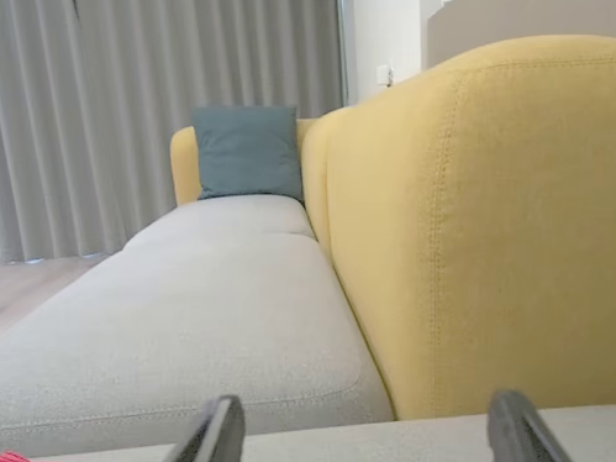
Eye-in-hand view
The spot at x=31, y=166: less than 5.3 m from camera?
Yep
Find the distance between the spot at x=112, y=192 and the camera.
3.83 m
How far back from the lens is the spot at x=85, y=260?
3.75 m
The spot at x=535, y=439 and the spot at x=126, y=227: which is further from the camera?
The spot at x=126, y=227
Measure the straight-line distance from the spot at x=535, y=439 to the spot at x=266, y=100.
3.83 m
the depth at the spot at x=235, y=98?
3.82 m
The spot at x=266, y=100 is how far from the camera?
3.83 m
